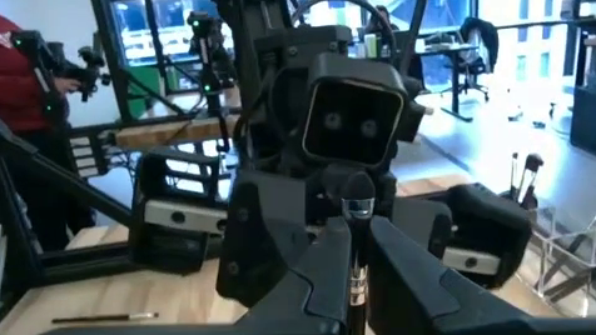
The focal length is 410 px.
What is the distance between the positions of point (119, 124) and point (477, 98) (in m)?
4.091

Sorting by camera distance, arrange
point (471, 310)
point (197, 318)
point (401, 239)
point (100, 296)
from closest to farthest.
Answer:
point (471, 310) < point (401, 239) < point (197, 318) < point (100, 296)

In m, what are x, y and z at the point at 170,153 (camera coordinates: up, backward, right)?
(0.006, -0.187, -0.056)

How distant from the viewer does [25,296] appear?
596mm

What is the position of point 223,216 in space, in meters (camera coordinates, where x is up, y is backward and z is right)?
(-0.023, -0.192, -0.034)

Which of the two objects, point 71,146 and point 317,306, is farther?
point 71,146

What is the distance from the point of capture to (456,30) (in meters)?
4.442

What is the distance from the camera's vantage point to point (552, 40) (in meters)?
4.242

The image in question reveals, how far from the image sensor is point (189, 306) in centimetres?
52.6

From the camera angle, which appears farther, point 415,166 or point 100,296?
point 415,166

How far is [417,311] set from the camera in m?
0.064

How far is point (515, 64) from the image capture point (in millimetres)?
4423

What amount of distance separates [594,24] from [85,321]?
13.710 feet

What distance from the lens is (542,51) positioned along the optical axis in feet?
14.116

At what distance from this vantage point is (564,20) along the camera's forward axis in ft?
11.584

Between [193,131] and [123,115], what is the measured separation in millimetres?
342

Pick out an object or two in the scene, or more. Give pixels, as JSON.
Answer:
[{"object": "slim makeup brush", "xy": [357, 241]}]

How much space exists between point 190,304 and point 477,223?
425 millimetres
